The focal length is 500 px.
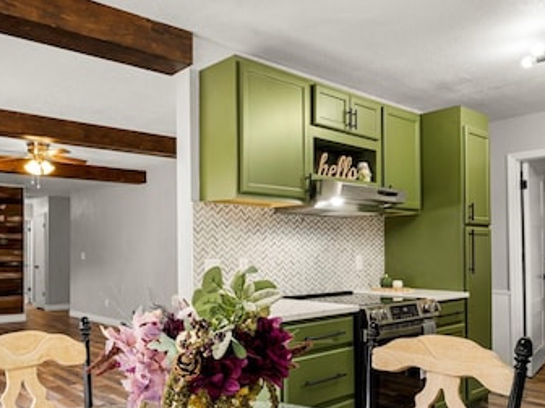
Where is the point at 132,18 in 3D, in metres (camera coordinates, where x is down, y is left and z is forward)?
(-0.97, 0.75, 2.64)

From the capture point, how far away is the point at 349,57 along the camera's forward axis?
11.5 ft

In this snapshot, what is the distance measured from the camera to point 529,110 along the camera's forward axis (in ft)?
16.5

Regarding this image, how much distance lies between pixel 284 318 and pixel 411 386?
988 mm

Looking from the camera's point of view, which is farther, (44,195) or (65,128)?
(44,195)

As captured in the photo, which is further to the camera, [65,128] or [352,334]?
[65,128]

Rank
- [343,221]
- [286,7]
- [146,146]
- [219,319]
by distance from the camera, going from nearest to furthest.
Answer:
[219,319], [286,7], [343,221], [146,146]

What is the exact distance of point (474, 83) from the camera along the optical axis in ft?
13.7

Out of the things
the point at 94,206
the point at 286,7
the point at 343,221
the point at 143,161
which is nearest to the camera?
the point at 286,7

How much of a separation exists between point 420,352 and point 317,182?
1.77m

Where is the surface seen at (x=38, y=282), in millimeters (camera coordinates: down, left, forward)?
(1646, 4926, 9853)

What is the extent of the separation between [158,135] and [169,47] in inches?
111

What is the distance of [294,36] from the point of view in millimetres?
3100

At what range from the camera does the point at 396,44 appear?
3336 mm

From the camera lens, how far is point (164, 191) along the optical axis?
731 cm

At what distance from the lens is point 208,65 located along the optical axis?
3.16 meters

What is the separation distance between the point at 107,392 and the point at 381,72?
3.33 meters

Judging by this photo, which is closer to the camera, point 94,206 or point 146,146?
point 146,146

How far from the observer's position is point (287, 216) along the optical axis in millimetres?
3781

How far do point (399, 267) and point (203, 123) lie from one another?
7.68 feet

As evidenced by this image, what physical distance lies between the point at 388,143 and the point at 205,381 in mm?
3448

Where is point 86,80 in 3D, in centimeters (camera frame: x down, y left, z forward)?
(-93, 140, 367)

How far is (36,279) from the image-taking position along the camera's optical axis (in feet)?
32.6
